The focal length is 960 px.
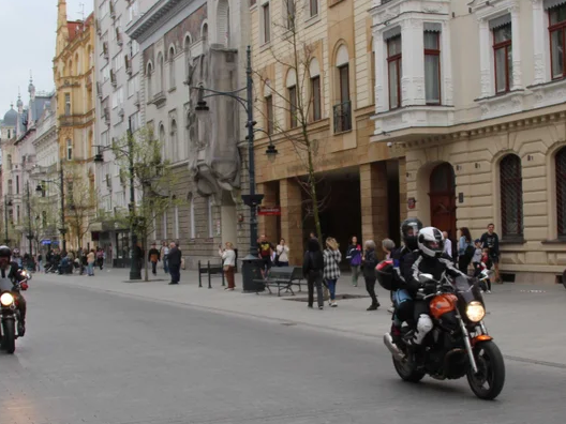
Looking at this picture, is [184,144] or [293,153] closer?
[293,153]

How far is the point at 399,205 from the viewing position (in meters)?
39.7

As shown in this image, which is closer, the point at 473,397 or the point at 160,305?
the point at 473,397

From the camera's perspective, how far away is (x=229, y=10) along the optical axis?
152ft

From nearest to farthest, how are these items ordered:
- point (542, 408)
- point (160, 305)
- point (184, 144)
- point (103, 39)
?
point (542, 408), point (160, 305), point (184, 144), point (103, 39)

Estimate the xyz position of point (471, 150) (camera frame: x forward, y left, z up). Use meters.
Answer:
(28.62, -5.61, 1.84)

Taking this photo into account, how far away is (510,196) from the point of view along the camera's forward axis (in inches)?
1082

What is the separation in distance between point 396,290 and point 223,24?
39525mm

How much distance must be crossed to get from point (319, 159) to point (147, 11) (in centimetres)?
2390

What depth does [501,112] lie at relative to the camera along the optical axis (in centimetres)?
2718

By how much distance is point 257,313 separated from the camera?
69.5ft

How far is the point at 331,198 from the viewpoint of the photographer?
4307cm

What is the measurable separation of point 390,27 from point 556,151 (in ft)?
23.7

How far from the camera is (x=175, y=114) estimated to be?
5479cm

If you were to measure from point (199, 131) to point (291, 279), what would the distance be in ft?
70.1

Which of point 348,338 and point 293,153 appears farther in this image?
point 293,153

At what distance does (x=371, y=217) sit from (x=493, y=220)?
7.31m

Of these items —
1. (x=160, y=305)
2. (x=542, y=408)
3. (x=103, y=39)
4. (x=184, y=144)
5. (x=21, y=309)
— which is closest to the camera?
(x=542, y=408)

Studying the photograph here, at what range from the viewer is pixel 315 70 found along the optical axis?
38236 millimetres

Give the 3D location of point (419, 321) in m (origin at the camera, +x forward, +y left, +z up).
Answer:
(9.31, -1.33, -1.07)

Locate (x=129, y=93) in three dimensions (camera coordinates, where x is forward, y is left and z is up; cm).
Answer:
(6610, 1036, 798)

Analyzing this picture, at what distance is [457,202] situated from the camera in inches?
1151

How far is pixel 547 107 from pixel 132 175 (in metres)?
24.1
